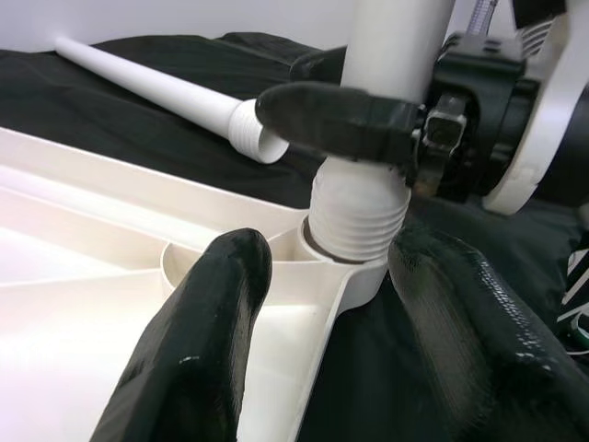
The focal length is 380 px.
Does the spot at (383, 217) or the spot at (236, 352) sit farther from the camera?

Comparing how far the spot at (383, 217) and the spot at (236, 352) are from the camera, the farther is the spot at (383, 217).

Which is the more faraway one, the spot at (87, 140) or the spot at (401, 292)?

Of the spot at (87, 140) and the spot at (401, 292), the more remote from the camera is the spot at (87, 140).

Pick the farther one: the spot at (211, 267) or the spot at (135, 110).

Given the spot at (211, 267) and the spot at (135, 110), the farther one from the lens is the spot at (135, 110).

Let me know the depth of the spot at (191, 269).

The photo places the spot at (191, 269) at a depth of 7.4 cm.

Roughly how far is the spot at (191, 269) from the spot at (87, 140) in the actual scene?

The distance from the spot at (191, 269) to the spot at (87, 140) is 35.5 cm.

